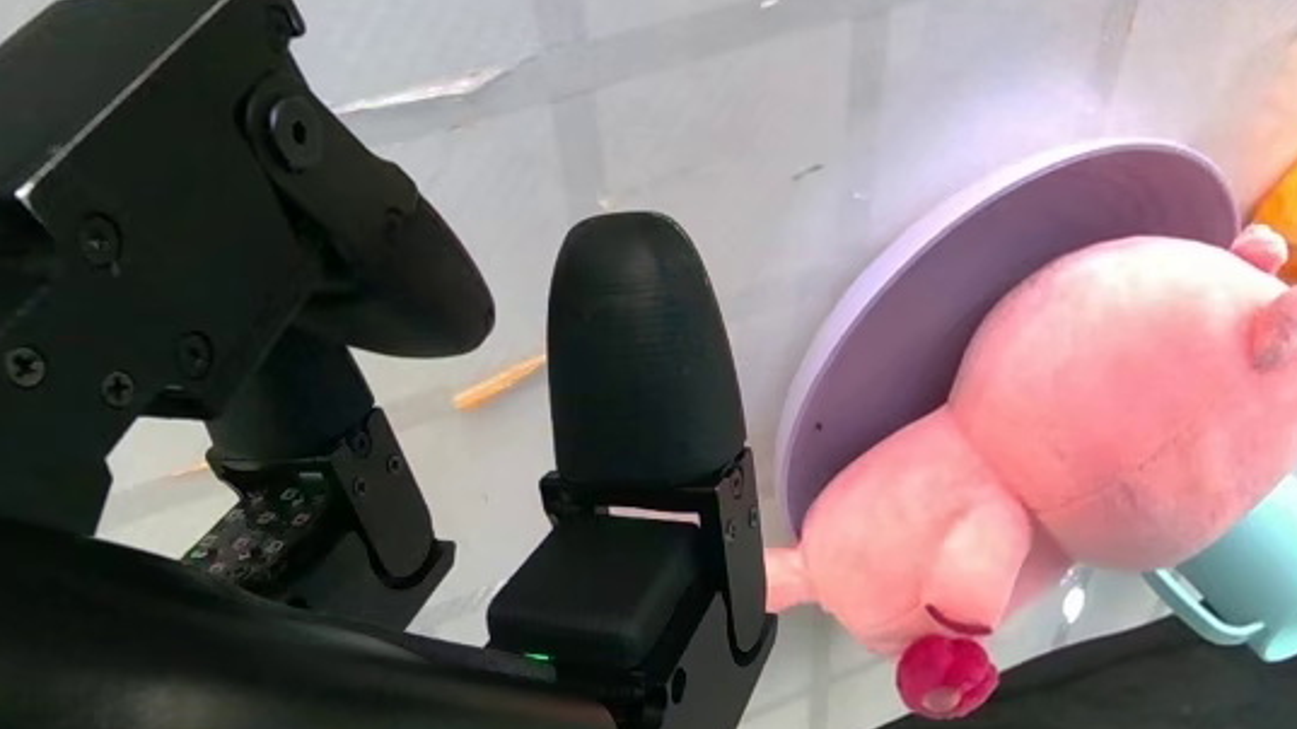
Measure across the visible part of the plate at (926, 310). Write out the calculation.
Physical span ~ 15.4 cm
Edge pixels: (780, 426), (1192, 152)
Span in the image = sqrt((1192 - 780)**2 + (426 - 152)**2) = 495 px
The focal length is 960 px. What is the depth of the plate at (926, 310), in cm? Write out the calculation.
Distance = focal length * physical span / span in the image = 960 * 15.4 / 495 = 29.9 cm
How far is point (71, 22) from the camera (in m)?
0.087
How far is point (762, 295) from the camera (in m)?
0.307
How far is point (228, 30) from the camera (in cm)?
8.2
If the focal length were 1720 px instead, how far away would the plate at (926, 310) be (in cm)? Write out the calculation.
Distance = focal length * physical span / span in the image = 1720 * 15.4 / 495 = 53.5 cm
